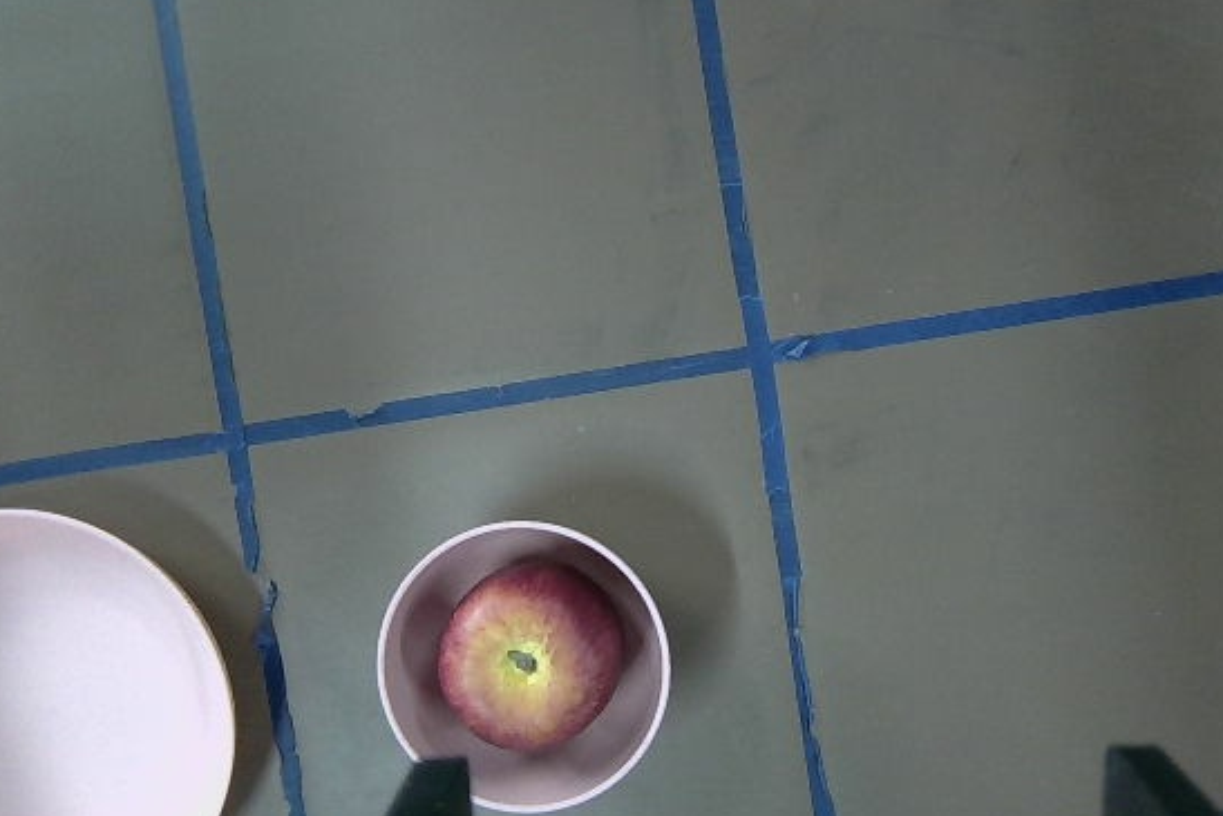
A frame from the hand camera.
how far and which way, in camera directions (left/right, up/down, forward/back), is the apple located at column 533, row 640 from the bowl located at column 513, row 781?
Right: 1.3 centimetres; up: 6.6 centimetres; back: 2.8 centimetres.

Is the apple narrow enough to grasp if the fingers open to 5 centimetres?
No.

